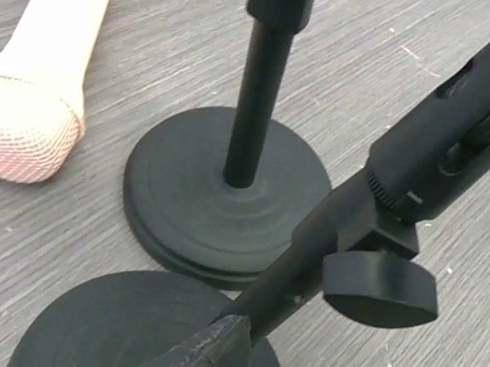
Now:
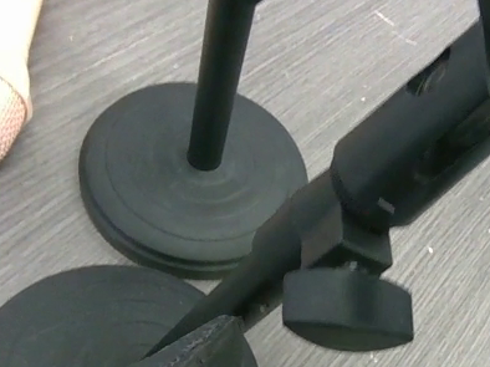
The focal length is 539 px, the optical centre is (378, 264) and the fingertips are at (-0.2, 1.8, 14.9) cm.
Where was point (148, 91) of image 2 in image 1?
[188, 114]
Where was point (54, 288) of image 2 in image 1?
[96, 290]
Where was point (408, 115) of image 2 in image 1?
[435, 116]
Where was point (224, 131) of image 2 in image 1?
[259, 151]
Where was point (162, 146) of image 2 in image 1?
[200, 164]
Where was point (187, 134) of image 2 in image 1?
[224, 154]
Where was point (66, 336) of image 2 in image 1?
[109, 332]
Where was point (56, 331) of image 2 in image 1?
[99, 327]
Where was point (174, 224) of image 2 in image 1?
[208, 236]
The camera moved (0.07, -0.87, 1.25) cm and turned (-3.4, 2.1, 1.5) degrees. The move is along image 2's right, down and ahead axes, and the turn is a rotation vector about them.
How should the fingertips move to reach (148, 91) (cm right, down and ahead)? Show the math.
Match in image 1: (188, 114)
Lens distortion: small, but the point shifts too little to triangulate reliably
Depth by eye ≈ 28.0 cm
Right of the camera ≈ -12.1 cm
Down from the camera ≈ -9.1 cm
From the fingertips = (right, down, depth) - fingertips = (-12.1, -9.1, 28.0) - (-0.2, 1.8, 14.9) = (-11.9, -10.9, 13.1) cm
Would the fingertips close on that exact spot? no
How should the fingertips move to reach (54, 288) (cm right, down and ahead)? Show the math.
Match in image 1: (96, 290)
Lens distortion: small
Without the rotation = (96, 290) rotated by (3.4, -2.1, -1.5) degrees = (71, 266)
Disparity in y = 266 - 288 = -22 px
Pixels from centre = 266 - 264 = 2 px
Depth = (focal length * move down - pixels from centre * move ahead) / disparity = (539 * (-0.87) - 2 * 1.25) / (-22) = (-468.93 - 2.5) / (-22) = -471.43 / (-22) = 21.4 cm
Right of the camera ≈ -13.0 cm
Down from the camera ≈ 0.9 cm
From the fingertips = (right, down, depth) - fingertips = (-13.0, 0.9, 21.4) - (-0.2, 1.8, 14.9) = (-12.8, -0.9, 6.5) cm
Would the fingertips close on that exact spot? no
